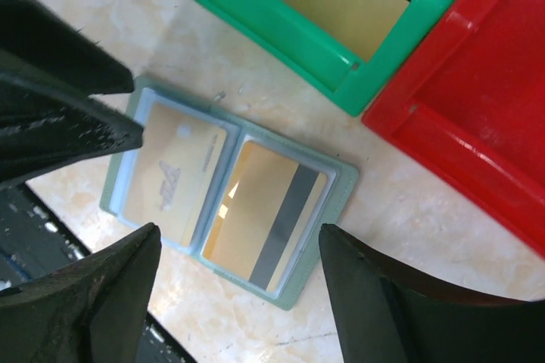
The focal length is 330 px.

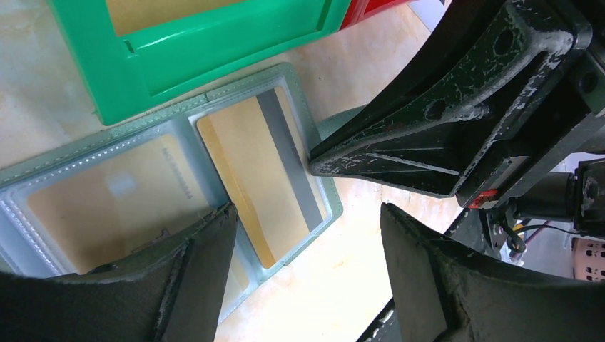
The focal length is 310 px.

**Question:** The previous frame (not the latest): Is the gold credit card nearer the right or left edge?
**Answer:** Left

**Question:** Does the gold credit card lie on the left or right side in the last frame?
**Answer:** Left

